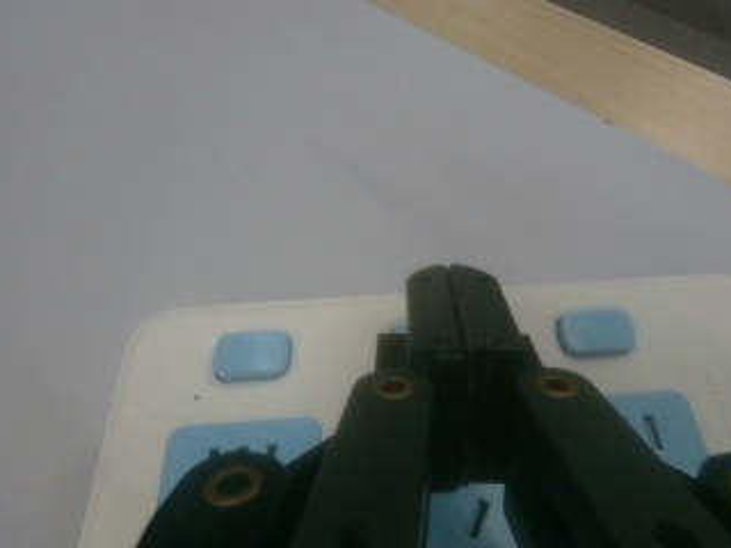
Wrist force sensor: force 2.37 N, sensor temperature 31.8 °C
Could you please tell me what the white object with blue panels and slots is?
It looks like a power strip with blue sockets.

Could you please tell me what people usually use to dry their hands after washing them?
A towel

10 inches — is the surface at 339,384 closer than that to the camera?
yep

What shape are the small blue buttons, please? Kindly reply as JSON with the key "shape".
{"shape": "rounded rectangle"}

Could you figure out which of the strip at 675,309 and the surface at 195,83 is farther away?
Farther: the surface at 195,83

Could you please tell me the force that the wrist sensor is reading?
The wrist sensor is reading a force of 2.37 N.

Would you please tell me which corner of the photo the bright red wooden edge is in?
The wooden edge is in the top right corner, but it is pale tan rather than bright red.

